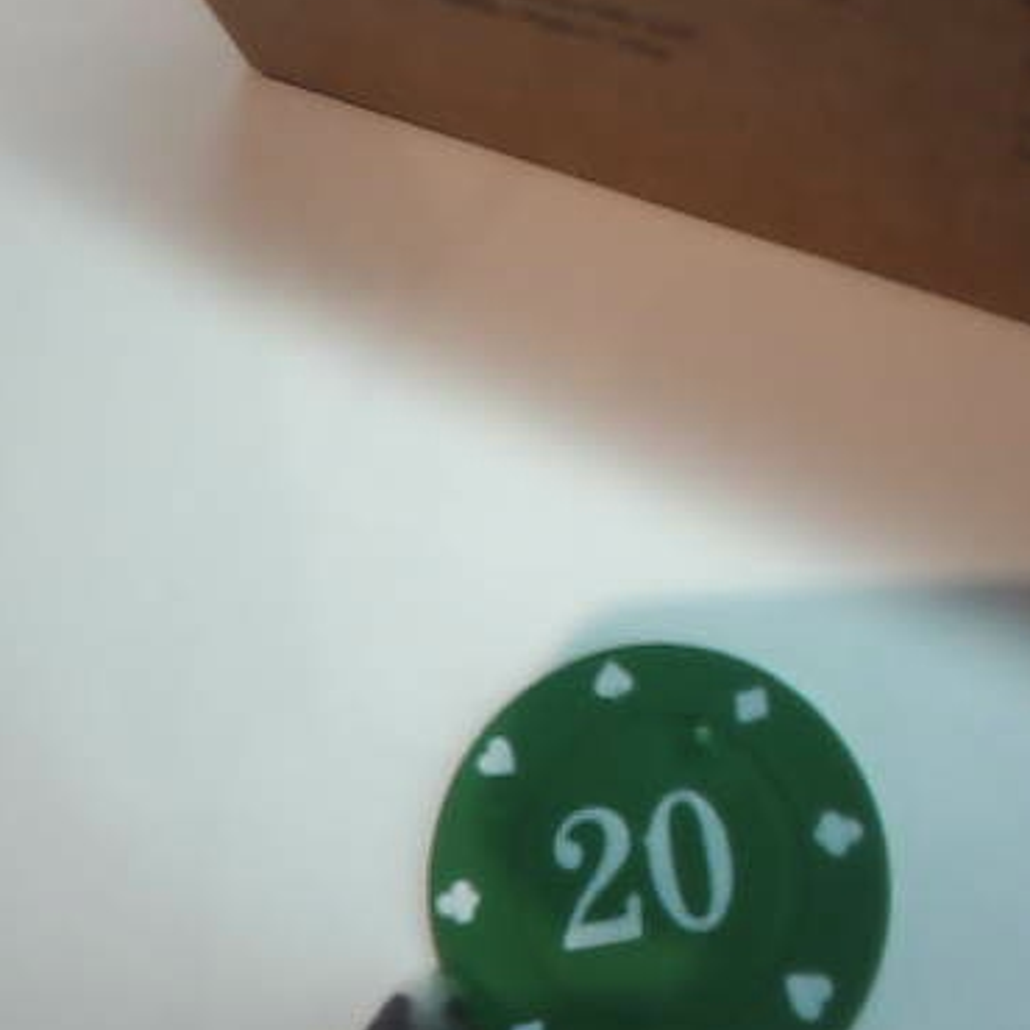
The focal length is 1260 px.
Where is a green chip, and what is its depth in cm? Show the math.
Location: (661, 853)
Edges: (460, 995), (862, 779)
Size in the image = √((862 - 460)² + (995 - 779)²) = 456 px
Real size ≈ 3.8 cm
Depth = focal length · real size / size in the image = 1260 · 3.8 / 456 = 10.5 cm
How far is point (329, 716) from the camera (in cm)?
12.1
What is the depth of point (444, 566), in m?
0.123
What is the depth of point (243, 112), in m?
0.153
